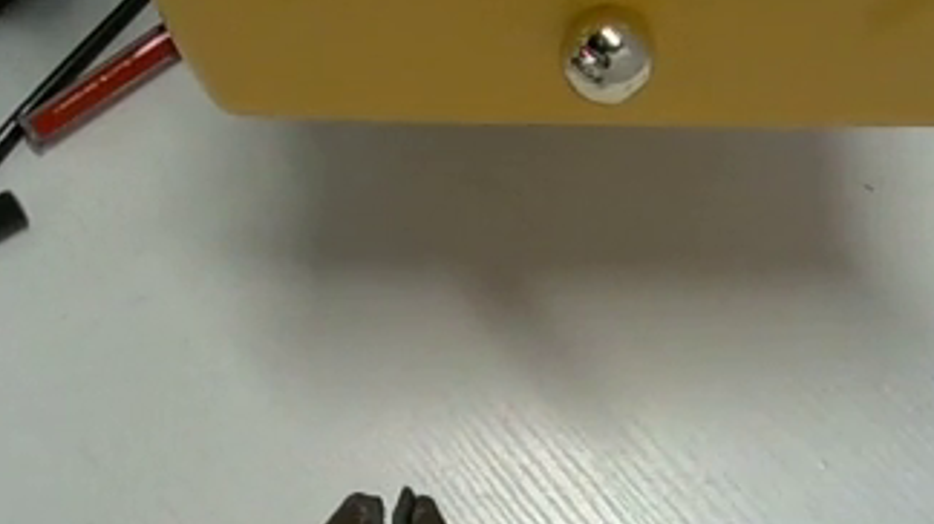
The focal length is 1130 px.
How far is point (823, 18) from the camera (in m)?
0.263
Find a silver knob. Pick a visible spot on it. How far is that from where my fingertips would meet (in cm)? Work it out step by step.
Where the fingertips would meet: at (388, 523), depth ≈ 14.9 cm
Silver knob: at (603, 56), depth ≈ 26.4 cm
Forward = object depth − fingertip depth = 26.4 − 14.9 = 11.5 cm
Right of the fingertips ≈ 4.6 cm
Down from the fingertips ≈ -9.7 cm
Total distance = √(forward² + right² + down²) = √(11.5² + 4.6² + (-9.7)²) = 15.7 cm
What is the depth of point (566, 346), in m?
0.389
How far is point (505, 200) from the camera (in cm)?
41.3
